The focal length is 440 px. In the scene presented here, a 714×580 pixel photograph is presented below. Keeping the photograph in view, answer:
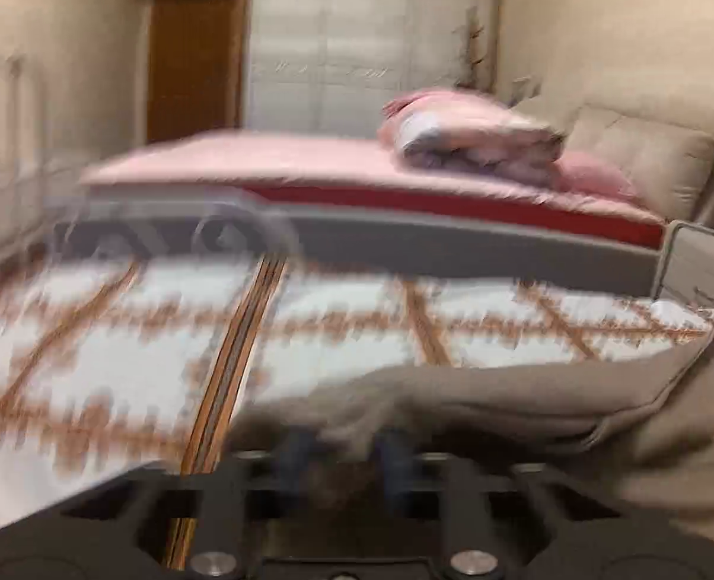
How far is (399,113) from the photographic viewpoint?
6.439 ft

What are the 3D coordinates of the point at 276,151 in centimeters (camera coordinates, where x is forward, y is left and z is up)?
(161.0, 30.5, 53.3)

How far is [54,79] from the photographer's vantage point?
2.284 metres

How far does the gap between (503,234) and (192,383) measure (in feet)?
3.177

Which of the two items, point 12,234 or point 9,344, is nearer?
point 9,344

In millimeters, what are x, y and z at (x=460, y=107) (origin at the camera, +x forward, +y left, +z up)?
(1446, -367, 656)

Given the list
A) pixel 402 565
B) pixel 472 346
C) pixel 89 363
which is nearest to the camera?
pixel 402 565

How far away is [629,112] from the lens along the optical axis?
1609mm

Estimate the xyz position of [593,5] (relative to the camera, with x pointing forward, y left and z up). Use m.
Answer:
(1.962, -1.423, 1.761)

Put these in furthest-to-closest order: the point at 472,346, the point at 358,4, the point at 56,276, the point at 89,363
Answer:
the point at 358,4, the point at 56,276, the point at 472,346, the point at 89,363

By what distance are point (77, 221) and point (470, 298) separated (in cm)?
61.7

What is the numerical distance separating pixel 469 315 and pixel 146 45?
168.68 inches

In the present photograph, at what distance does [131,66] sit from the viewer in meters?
3.280

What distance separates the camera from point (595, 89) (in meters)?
2.081

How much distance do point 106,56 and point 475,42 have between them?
314.9cm

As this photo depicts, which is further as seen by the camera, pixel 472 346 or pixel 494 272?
pixel 494 272

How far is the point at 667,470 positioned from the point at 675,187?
1.437 meters

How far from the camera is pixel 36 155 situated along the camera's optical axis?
7.398 feet

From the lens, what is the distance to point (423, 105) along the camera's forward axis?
166.9 centimetres

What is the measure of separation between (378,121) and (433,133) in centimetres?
251.8

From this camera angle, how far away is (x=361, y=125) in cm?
358.4

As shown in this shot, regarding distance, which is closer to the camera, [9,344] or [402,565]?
[402,565]

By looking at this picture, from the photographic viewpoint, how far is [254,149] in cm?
167.0
